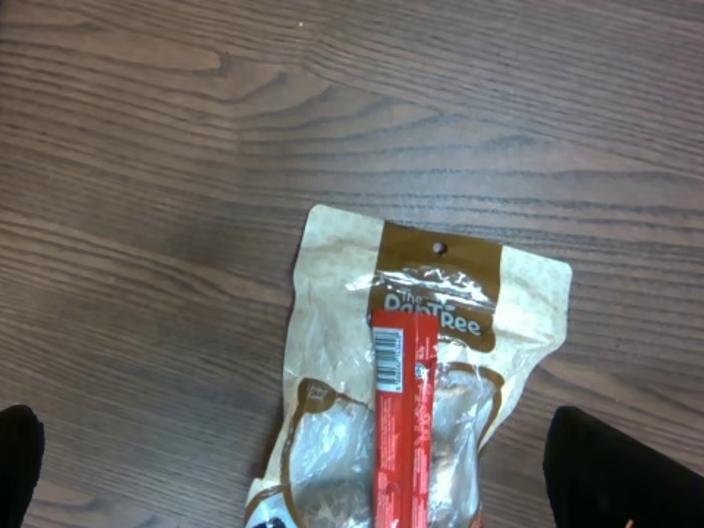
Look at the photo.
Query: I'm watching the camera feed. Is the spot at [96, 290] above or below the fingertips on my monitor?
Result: above
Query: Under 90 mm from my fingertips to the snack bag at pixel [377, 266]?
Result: no
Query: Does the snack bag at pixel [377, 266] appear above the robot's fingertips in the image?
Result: yes
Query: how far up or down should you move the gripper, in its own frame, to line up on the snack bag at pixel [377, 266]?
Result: down by 45 mm
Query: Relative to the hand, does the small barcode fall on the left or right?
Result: right
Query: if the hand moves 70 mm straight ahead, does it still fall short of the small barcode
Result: yes
